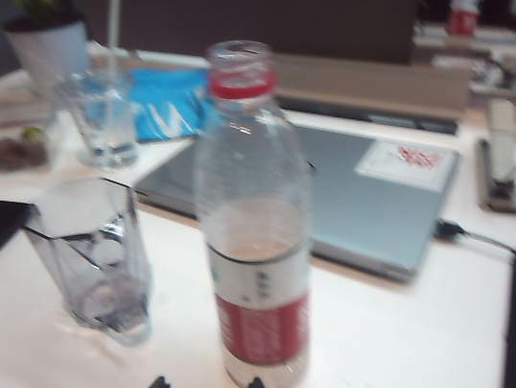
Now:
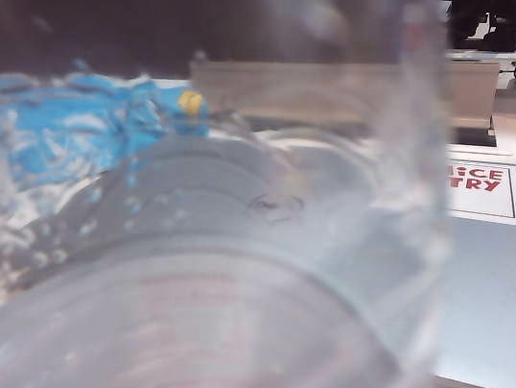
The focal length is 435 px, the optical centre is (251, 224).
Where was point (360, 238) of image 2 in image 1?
[340, 190]
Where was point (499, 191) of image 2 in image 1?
[430, 167]
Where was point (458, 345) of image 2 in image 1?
[370, 241]
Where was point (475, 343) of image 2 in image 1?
[378, 241]
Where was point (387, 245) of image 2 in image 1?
[354, 194]
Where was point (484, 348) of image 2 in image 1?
[382, 243]
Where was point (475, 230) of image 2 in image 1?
[404, 189]
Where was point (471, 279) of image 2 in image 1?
[390, 214]
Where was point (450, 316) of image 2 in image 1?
[371, 229]
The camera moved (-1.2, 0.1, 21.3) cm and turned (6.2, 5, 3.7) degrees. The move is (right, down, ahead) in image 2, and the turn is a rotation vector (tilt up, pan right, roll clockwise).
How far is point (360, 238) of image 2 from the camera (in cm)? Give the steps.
Match in image 1: (340, 190)
Lens distortion: small
With the camera's turn undone = (340, 190) rotated by (-6.2, -5, -3.7) degrees = (300, 233)
Disparity in x = 300 - 360 = -60 px
Pixels from centre = 300 - 251 = 49 px
Depth = (focal length · move right - pixels from centre · move ahead) / disparity = (435 · (-1.2) - 49 · 21.3) / (-60) = (-522 - 1043.7) / (-60) = -1565.7 / (-60) = 26.1 cm
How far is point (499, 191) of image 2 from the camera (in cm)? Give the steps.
Match in image 1: (430, 167)
Lens distortion: small
With the camera's turn undone = (430, 167) rotated by (-6.2, -5, -3.7) degrees = (383, 206)
Disparity in x = 383 - 499 = -116 px
Pixels from centre = 383 - 251 = 132 px
Depth = (focal length · move right - pixels from centre · move ahead) / disparity = (435 · (-1.2) - 132 · 21.3) / (-116) = (-522 - 2811.6) / (-116) = -3333.6 / (-116) = 28.7 cm
